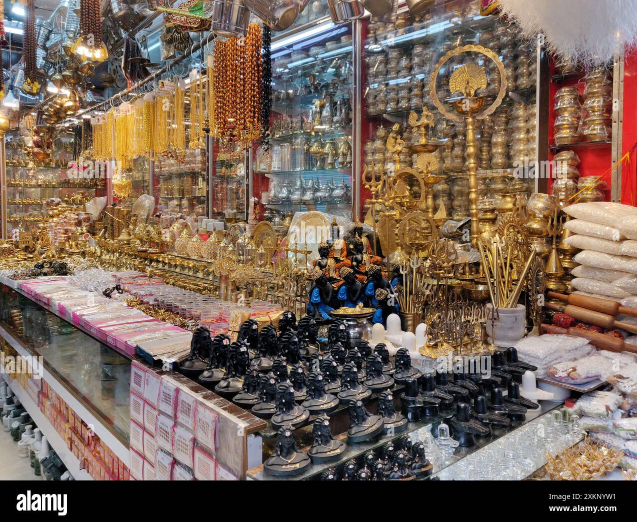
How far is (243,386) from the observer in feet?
4.61

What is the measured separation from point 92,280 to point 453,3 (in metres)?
2.76

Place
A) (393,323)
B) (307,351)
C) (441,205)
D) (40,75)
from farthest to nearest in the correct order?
(40,75)
(441,205)
(393,323)
(307,351)

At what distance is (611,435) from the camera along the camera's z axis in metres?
1.52

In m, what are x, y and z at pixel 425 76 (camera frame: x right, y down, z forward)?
(0.70, -1.20, 3.31)

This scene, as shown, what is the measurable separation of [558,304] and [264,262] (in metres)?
1.54

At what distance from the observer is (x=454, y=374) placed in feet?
5.37

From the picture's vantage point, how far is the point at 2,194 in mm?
7127

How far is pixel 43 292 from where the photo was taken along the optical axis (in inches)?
109

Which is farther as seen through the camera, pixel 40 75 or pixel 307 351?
pixel 40 75

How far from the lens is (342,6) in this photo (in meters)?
1.92

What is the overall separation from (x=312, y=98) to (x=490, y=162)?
1.62 m

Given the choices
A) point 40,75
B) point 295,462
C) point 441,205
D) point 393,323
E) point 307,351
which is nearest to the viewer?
point 295,462

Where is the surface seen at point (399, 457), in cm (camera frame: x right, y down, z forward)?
(19, 46, 119)

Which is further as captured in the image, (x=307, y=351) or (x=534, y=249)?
(x=534, y=249)

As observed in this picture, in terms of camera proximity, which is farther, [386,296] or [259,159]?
[259,159]

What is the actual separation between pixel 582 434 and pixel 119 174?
5.51m

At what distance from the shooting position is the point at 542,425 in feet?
5.16

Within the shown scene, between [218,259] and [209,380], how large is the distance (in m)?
1.31

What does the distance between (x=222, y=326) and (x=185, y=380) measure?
22.1 inches

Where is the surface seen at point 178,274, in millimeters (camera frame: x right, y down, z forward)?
(-915, 85, 3319)

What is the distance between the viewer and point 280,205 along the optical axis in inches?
169

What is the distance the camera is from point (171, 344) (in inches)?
67.8
